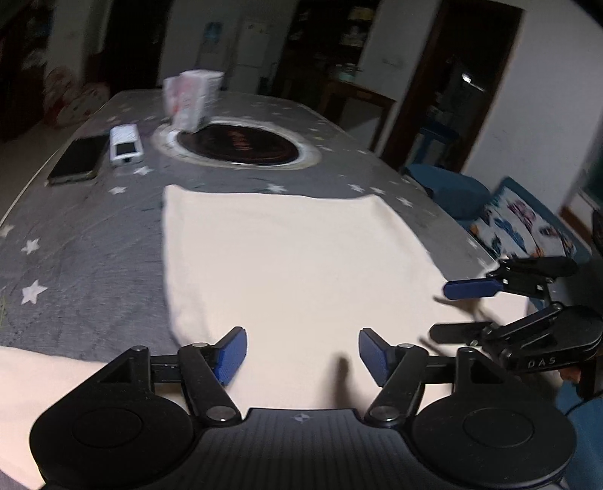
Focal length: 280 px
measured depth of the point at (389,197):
17 inches.
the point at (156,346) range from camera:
6 inches.
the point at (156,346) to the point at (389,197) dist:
16 inches.
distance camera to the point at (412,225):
15 inches.
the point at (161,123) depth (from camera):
18 inches.
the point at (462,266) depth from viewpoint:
14 inches.
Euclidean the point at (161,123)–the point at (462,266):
24 inches.
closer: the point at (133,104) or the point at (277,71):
The point at (133,104).
